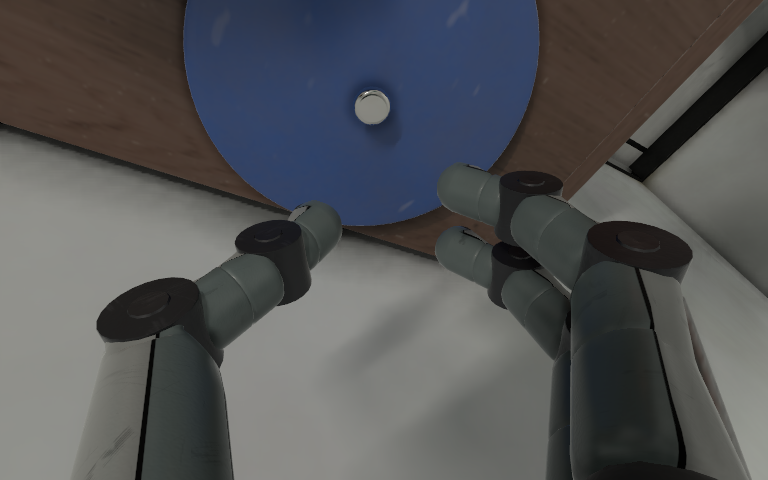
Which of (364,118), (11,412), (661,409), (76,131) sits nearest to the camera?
(661,409)

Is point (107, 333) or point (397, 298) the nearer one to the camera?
point (107, 333)

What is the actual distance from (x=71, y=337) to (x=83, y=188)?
0.350ft

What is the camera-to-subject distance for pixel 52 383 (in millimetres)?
159

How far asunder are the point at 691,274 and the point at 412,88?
838 millimetres

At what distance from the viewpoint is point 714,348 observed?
0.540 meters

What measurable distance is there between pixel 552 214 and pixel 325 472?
0.168 m

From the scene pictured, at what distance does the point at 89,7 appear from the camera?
0.625ft

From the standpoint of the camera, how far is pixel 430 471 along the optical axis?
0.688 feet

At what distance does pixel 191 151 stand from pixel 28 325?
0.422ft

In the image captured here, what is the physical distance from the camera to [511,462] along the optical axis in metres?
0.239

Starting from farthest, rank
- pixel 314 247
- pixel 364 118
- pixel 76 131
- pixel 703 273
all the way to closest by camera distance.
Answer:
pixel 703 273 → pixel 76 131 → pixel 364 118 → pixel 314 247

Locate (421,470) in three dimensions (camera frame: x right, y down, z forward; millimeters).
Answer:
(21, 127, 208)

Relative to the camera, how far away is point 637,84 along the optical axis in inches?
9.89

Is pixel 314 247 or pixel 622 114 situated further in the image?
pixel 622 114

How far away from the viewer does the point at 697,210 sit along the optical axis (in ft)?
3.772

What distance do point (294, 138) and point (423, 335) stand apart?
0.546ft

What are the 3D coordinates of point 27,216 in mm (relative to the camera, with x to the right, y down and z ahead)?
(-194, -13, 205)

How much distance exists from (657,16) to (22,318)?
37.0 cm

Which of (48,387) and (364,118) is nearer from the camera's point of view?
(48,387)

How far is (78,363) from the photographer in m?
0.168

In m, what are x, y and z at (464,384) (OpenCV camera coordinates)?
(0.057, 0.102, 0.267)

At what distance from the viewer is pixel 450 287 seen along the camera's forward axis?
343 millimetres
